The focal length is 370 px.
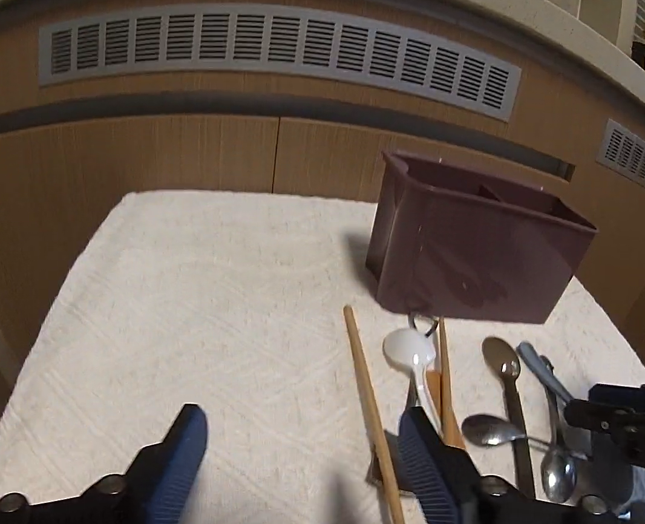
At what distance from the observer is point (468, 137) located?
0.444 metres

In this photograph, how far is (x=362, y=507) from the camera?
0.492 feet

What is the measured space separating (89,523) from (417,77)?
46.6 centimetres

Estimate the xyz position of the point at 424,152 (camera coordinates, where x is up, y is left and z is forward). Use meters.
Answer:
(0.141, -0.129, 0.446)

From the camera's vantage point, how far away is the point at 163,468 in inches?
2.84

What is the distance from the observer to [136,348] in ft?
0.688

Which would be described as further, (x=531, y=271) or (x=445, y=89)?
(x=445, y=89)

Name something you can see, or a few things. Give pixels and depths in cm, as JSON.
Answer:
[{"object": "maroon utensil holder", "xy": [476, 248], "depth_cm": 25.5}, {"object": "white spoon", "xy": [409, 354], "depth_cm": 24.2}]

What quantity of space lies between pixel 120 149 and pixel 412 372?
40.2 centimetres

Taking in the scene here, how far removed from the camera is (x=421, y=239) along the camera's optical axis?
24.9 centimetres

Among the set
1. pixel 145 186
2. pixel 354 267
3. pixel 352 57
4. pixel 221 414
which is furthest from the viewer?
pixel 145 186

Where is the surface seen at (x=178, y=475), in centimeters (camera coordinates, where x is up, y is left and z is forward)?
(-5.3, 3.7, 7.8)

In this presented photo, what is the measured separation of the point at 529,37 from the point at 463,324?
386 mm

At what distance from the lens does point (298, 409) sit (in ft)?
0.640

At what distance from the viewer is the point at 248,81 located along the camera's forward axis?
0.375m

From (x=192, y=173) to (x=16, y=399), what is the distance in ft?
1.076

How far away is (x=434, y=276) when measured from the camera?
0.873 feet

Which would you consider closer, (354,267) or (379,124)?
(354,267)
